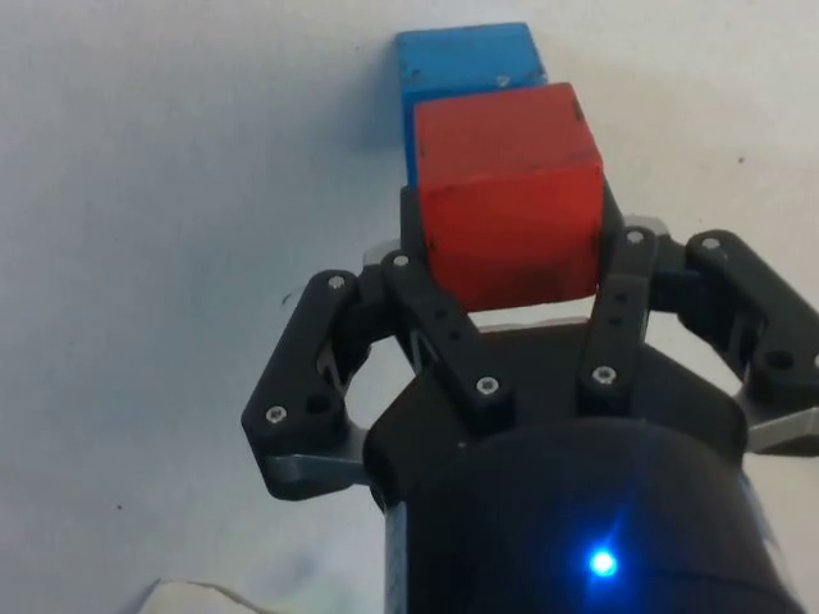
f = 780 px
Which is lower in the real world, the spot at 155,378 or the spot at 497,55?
The one that's lower is the spot at 155,378.
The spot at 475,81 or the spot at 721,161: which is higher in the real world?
The one that's higher is the spot at 475,81.
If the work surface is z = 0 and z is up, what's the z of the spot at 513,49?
Measured up from the work surface, the spot at 513,49 is at 0.9 inches.
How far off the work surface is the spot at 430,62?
The spot at 430,62 is 1.1 inches above the work surface.
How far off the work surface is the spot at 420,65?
Measured up from the work surface, the spot at 420,65 is at 1.2 inches.
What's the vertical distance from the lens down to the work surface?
The camera is 11.7 inches above the work surface.
